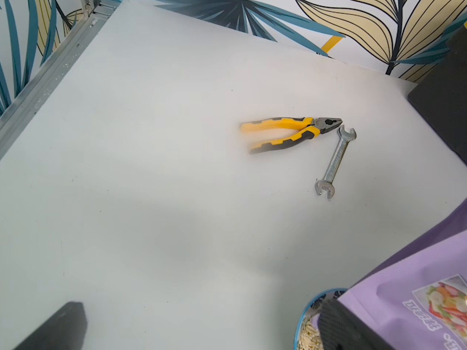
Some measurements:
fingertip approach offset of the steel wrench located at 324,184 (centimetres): 24.5
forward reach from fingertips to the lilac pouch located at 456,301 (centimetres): 3.7
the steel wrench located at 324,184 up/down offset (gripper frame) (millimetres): down: 89
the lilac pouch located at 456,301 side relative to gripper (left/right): right
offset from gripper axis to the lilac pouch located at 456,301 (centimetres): right: 15.5, down: 4.5
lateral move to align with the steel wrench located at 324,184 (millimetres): right: 177
